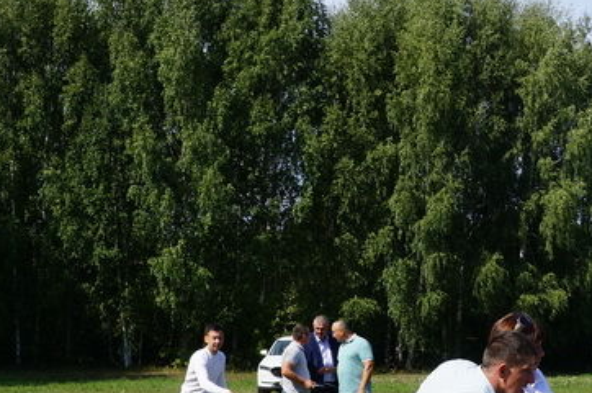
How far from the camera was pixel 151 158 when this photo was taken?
128 ft

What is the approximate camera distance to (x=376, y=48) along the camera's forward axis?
41.2 m

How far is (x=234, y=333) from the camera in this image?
40.4 metres

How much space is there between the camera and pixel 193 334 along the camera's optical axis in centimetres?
4074

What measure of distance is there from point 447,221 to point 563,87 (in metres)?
6.36

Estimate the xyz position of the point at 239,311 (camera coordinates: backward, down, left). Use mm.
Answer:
(-40242, 3891, 1888)

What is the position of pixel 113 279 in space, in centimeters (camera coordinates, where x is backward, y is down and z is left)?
(-4065, 279, 613)

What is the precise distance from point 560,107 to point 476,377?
35.2 meters

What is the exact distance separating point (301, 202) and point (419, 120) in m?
4.78

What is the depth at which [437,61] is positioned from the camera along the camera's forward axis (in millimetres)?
39018

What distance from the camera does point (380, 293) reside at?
40.2 meters

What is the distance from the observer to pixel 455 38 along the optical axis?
130 feet

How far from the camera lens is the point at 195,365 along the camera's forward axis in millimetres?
12085

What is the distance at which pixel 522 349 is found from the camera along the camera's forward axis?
5.43 m

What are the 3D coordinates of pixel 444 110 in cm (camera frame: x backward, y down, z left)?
(-3875, -282, -486)

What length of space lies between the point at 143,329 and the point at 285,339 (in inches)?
537

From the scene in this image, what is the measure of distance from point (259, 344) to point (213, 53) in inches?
393

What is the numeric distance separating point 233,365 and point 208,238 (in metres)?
4.59
